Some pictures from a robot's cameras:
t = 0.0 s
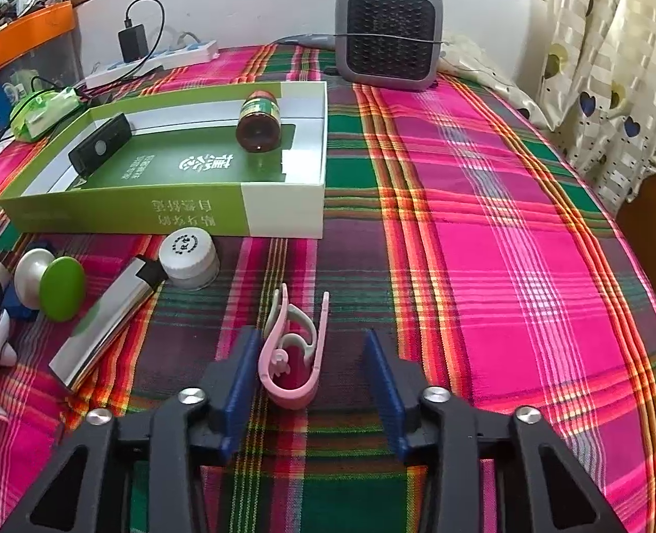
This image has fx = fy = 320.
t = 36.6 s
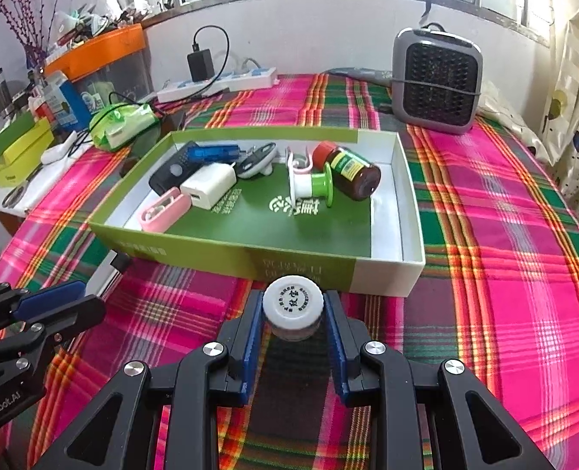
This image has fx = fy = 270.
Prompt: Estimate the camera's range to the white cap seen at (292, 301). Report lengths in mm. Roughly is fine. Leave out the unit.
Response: 110

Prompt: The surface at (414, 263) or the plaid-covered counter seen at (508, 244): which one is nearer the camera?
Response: surface at (414, 263)

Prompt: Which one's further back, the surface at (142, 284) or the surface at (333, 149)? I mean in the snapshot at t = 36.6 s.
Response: surface at (333, 149)

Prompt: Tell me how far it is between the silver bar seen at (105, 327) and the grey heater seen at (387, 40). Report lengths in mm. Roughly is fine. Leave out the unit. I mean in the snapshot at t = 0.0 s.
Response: 342

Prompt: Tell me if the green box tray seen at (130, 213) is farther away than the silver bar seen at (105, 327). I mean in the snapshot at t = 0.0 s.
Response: yes

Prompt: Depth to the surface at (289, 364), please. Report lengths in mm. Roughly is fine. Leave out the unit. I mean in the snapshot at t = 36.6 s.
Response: 128

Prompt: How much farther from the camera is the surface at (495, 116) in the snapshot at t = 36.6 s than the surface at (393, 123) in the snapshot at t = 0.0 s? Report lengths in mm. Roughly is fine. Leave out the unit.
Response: 62

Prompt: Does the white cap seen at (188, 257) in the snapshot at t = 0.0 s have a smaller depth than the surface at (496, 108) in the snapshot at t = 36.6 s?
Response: yes

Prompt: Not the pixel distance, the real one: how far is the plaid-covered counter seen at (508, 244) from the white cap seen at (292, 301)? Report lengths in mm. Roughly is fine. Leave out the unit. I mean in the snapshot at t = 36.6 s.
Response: 184

